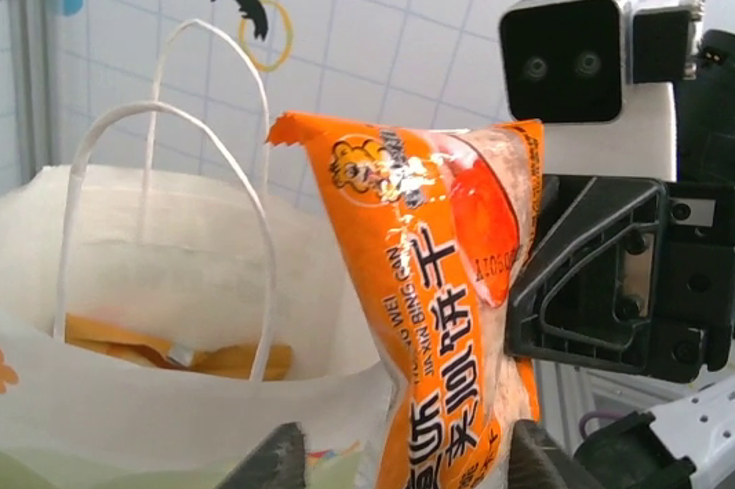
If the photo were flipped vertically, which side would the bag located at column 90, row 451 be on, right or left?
left
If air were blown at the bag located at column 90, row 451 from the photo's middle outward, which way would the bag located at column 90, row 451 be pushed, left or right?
left
